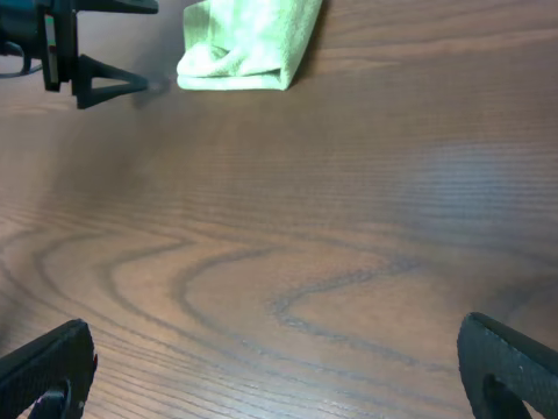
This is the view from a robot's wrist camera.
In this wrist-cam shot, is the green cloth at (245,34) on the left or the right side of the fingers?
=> Left.
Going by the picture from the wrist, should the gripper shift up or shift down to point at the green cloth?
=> Up.
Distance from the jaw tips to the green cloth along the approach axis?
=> 34.6cm.
